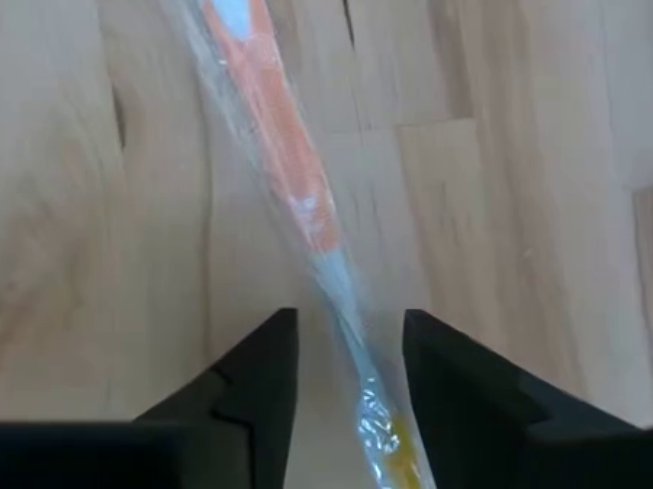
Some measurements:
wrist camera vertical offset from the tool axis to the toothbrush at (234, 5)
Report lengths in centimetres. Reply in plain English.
On the wrist cam picture, the toothbrush at (234, 5) is away from where the fingers aim, vertically, by 7.0 cm up.

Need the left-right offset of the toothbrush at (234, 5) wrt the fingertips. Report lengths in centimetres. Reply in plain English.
In the left-right direction, the toothbrush at (234, 5) is displaced from the claw by 2.7 cm left.

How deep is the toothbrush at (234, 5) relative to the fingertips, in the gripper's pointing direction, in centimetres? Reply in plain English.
Along where the gripper points, the separation between its tips and the toothbrush at (234, 5) is 2.4 cm.

